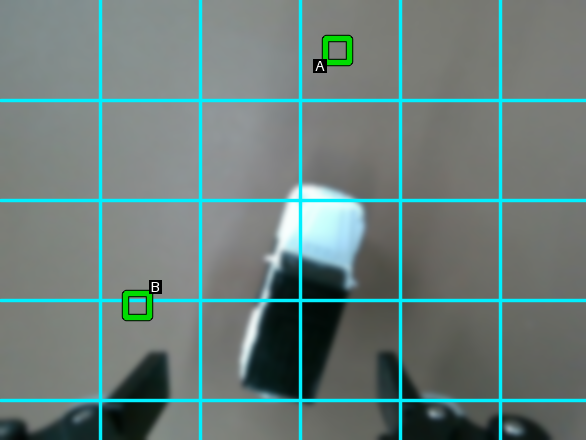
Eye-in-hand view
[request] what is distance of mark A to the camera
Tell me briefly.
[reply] Around 23.5 centimeters.
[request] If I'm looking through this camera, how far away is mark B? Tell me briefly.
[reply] It's roughly 24.4 centimeters from the lens.
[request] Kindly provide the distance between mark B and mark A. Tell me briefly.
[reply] It's about 22.0 centimeters.
